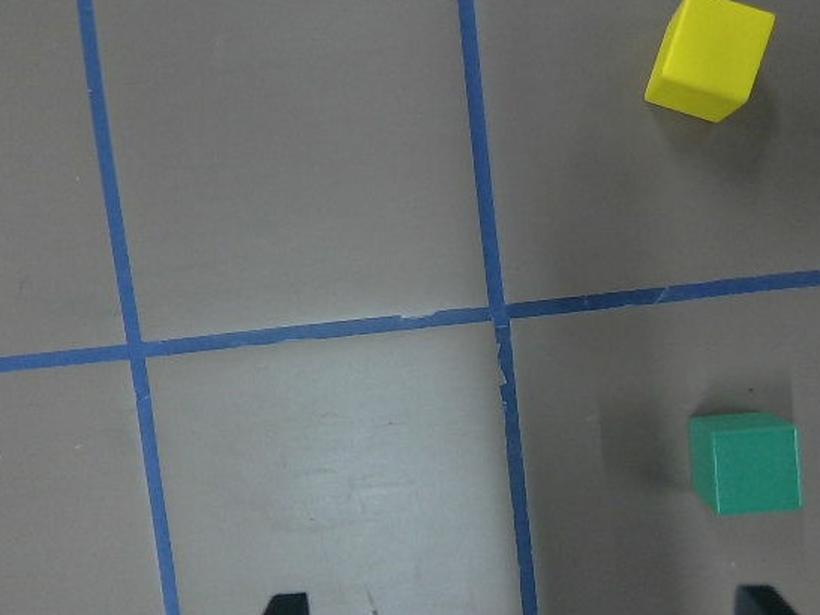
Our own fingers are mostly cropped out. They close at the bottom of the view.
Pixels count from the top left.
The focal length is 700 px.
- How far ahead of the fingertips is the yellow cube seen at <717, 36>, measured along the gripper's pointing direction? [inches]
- 9.6 inches
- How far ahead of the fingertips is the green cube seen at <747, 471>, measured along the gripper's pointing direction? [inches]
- 9.4 inches
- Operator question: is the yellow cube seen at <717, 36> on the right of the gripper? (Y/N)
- Y
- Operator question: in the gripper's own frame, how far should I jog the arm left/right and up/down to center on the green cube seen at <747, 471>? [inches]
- 5.9 inches right; 1.4 inches down
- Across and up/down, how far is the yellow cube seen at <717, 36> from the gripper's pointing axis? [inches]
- 4.9 inches right; 8.1 inches up
